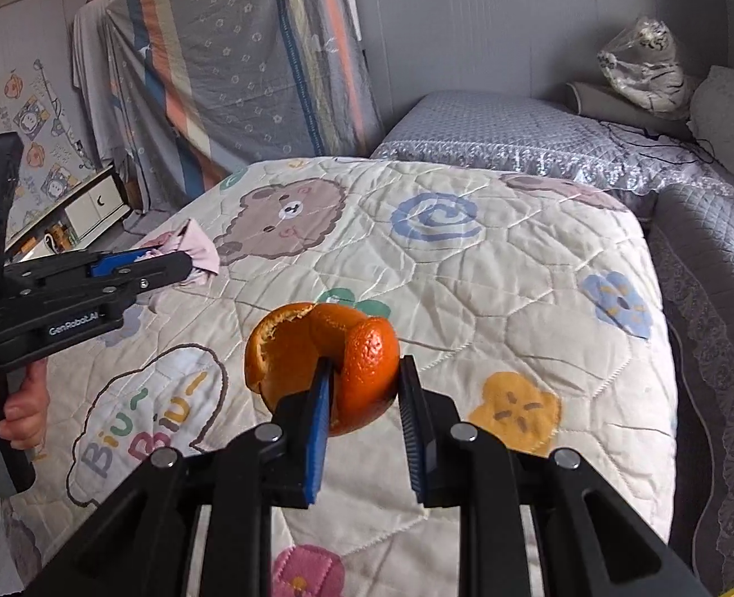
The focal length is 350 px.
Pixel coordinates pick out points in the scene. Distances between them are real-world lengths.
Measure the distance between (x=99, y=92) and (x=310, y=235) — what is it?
249.8 cm

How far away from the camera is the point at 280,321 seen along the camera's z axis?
13.7 centimetres

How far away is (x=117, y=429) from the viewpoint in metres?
0.230

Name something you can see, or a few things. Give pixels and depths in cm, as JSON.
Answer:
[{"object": "quilt", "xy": [479, 279], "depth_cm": 30.3}, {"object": "orange peel", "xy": [333, 357], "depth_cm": 11.7}]

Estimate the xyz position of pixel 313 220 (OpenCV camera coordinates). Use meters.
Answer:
(-0.070, -0.101, 0.440)

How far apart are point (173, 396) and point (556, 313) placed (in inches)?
12.96

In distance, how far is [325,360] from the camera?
11.7 cm

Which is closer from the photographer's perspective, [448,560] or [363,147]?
[448,560]

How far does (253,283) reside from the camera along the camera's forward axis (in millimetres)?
360

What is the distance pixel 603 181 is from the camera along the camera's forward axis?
0.808m

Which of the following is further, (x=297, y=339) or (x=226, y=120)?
(x=226, y=120)

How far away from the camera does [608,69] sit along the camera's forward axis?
1035mm

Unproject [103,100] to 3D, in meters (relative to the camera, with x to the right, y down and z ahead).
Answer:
(-1.844, -1.339, 1.577)

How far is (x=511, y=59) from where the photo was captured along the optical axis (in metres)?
1.370

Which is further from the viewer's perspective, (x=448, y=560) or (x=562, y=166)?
(x=562, y=166)

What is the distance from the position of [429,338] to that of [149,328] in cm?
29.7

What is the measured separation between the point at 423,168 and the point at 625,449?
0.469m

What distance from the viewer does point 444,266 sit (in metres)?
0.327
